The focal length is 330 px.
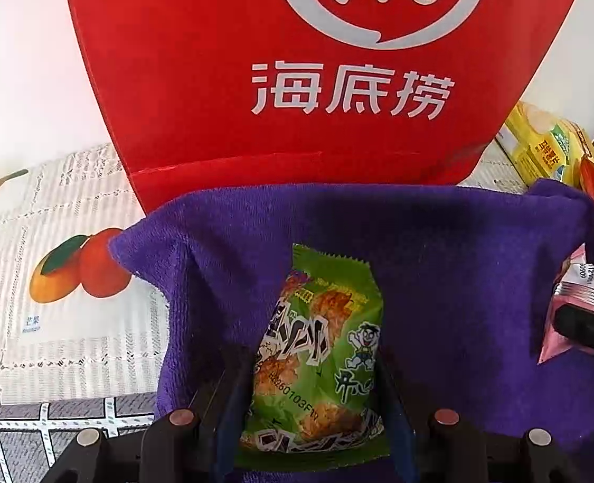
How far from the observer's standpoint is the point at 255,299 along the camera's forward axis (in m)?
0.159

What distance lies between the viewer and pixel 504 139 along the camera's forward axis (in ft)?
0.901

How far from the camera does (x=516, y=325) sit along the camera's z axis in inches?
6.61

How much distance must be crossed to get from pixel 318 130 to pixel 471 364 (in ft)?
0.489

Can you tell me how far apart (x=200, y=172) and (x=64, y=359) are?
0.127 m

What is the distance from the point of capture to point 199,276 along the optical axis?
14.3 cm

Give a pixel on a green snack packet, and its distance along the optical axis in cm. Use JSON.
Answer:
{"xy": [318, 355], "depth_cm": 9.3}

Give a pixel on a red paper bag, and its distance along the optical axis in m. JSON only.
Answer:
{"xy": [318, 37], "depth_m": 0.108}

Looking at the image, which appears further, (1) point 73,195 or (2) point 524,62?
(1) point 73,195

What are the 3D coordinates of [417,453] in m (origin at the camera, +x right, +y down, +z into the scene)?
(0.029, 0.050, 0.062)

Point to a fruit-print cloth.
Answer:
[28,286]

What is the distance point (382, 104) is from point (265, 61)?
5.9 centimetres

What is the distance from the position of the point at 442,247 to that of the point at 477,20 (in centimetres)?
13.4

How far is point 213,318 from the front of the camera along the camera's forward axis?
0.140 meters

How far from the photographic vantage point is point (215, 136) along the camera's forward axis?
0.468 feet

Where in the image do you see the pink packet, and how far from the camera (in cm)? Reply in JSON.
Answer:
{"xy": [588, 290], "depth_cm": 13.0}

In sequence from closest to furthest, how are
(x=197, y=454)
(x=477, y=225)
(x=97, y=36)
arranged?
(x=197, y=454)
(x=97, y=36)
(x=477, y=225)

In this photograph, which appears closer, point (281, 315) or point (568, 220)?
point (281, 315)

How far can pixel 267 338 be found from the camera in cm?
10.9

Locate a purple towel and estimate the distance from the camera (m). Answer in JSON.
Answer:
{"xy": [451, 265], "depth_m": 0.184}

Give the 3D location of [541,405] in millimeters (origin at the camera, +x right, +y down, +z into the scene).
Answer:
(151, 97, 138)

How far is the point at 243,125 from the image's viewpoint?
0.141m
